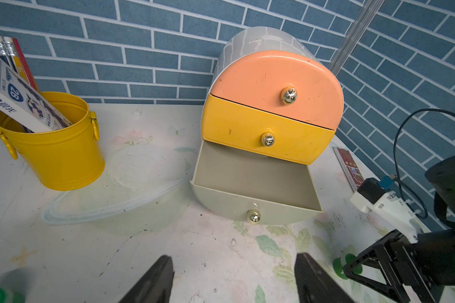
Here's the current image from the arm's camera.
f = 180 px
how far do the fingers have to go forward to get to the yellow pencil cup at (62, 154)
0.162m

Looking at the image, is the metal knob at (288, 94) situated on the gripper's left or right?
right

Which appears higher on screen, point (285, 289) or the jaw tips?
the jaw tips

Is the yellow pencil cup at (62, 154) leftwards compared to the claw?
yes

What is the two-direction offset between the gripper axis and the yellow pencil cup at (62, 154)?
left by 0.241m; down by 0.023m

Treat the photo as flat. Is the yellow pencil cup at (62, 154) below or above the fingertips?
above

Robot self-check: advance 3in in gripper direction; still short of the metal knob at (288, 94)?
yes

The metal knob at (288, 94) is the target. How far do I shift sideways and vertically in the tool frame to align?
right by 0.072m; up by 0.050m

